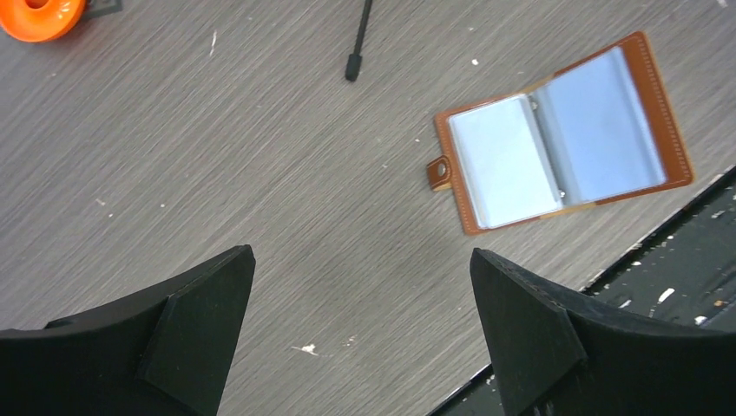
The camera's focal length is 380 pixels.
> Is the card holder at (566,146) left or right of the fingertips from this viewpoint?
right
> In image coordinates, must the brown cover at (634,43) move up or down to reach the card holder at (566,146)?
down
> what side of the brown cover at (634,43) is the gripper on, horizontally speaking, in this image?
left
